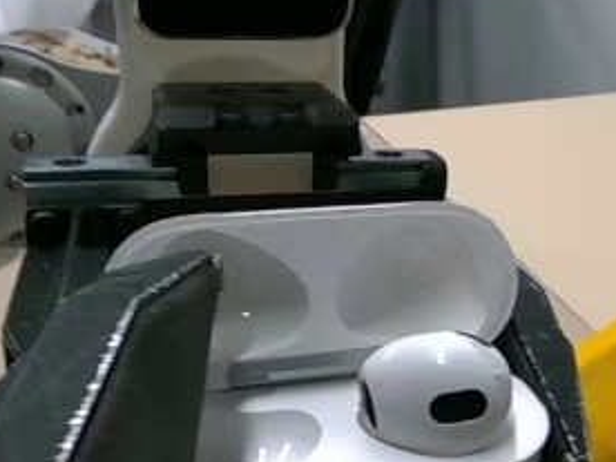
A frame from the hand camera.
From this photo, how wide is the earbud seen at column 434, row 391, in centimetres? ~1.9 centimetres
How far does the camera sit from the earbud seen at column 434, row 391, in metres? ~0.110 metres
